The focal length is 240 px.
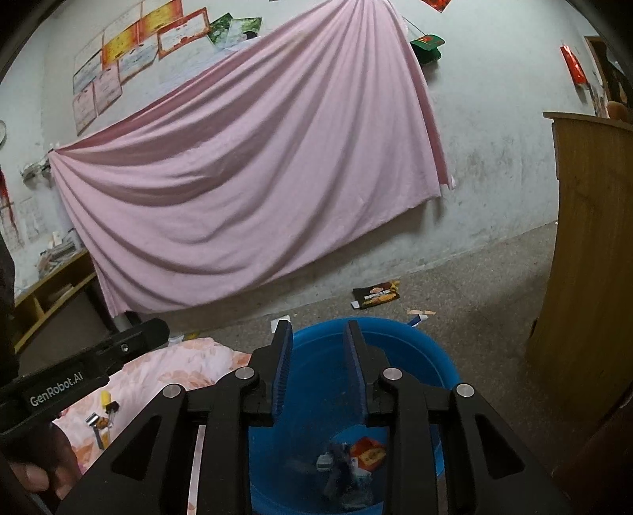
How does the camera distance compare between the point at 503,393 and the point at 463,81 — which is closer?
the point at 503,393

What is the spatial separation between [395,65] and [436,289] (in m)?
0.994

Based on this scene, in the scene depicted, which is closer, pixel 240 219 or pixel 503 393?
pixel 503 393

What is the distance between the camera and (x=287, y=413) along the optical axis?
31.9 centimetres

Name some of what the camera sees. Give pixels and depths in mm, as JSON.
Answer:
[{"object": "blue basin", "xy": [403, 349], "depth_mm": 268}, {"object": "small pale scrap", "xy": [421, 312], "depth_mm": 910}, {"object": "collected trash", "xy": [351, 464], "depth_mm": 311}]

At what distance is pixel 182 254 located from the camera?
37.17 inches

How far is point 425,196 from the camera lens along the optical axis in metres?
0.905

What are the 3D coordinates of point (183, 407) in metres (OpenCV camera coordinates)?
(-0.041, 0.045, 0.058)

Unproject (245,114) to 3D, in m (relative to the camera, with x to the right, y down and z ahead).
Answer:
(-0.267, -0.583, 0.797)

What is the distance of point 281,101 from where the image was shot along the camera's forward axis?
77.3cm

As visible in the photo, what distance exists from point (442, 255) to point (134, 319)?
5.838 feet

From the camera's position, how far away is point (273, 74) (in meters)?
0.732

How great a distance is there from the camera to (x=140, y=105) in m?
0.730

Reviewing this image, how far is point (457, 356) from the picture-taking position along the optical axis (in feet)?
2.169

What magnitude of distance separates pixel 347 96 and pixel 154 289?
1.181 m

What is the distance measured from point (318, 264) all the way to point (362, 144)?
0.562 metres

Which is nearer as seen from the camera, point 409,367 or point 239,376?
point 239,376

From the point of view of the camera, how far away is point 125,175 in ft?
2.653
